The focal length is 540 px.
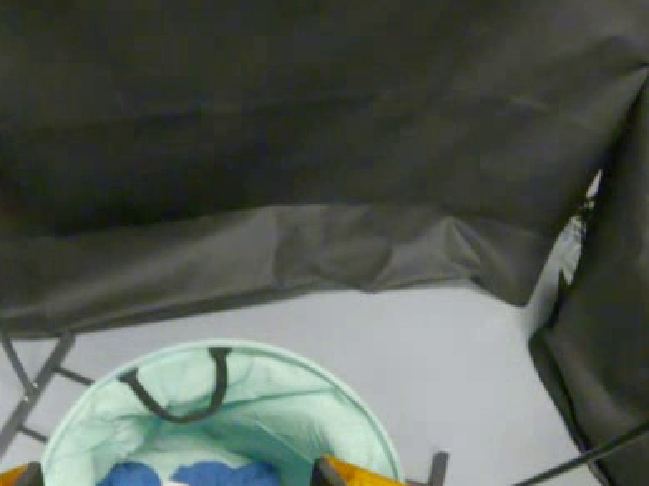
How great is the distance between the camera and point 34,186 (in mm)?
714

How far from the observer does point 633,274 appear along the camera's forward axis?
1021 millimetres

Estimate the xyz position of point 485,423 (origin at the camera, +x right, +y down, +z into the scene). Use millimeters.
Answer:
(374, 437, 1070)

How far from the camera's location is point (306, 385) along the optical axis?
53.8 centimetres

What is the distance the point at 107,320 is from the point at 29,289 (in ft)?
0.59

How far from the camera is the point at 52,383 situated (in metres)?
0.92

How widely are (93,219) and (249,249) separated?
0.33 metres

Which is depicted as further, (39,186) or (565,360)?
(565,360)

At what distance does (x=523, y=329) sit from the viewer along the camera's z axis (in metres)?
1.28

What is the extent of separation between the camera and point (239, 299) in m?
1.14

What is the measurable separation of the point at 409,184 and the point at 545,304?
0.60 meters

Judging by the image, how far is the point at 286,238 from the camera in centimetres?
106.8

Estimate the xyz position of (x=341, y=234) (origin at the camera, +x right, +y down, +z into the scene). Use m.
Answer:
(0.037, -0.020, 1.133)

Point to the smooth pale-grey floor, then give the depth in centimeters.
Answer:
[453,369], 115.8 centimeters

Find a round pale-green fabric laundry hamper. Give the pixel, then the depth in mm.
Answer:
[120, 417], 496 mm

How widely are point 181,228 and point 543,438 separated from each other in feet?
3.10

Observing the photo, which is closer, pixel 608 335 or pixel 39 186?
pixel 39 186

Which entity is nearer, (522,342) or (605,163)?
(605,163)

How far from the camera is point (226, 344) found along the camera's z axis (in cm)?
53.8
